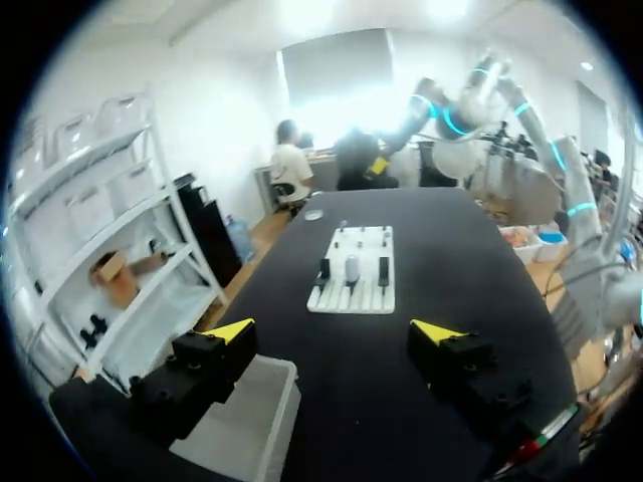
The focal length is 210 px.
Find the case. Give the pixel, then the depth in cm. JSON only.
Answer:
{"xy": [352, 267], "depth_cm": 39.4}

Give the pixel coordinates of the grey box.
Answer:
[252, 423]

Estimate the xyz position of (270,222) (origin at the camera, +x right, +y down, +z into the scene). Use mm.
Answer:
(-785, -303, 2664)

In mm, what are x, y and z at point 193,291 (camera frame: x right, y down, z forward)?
(-1126, 376, 1436)

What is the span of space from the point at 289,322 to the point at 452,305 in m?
0.29

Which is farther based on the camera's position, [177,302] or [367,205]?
[177,302]

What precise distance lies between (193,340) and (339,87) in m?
3.10

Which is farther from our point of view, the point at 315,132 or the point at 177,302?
the point at 315,132

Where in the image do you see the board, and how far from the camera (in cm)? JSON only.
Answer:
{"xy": [364, 242], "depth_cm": 53.1}

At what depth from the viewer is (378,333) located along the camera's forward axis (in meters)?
0.31

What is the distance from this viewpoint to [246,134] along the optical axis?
2.27 m

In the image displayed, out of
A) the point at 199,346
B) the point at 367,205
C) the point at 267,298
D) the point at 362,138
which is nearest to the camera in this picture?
the point at 199,346

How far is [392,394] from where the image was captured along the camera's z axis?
0.715 ft

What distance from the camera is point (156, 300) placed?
1.29 metres

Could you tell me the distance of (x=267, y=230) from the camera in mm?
2476

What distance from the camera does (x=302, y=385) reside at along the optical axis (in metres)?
0.25

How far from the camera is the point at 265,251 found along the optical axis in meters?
2.07

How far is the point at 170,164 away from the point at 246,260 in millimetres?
1206

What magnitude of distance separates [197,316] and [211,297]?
201 mm

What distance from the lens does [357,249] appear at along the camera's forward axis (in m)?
0.51
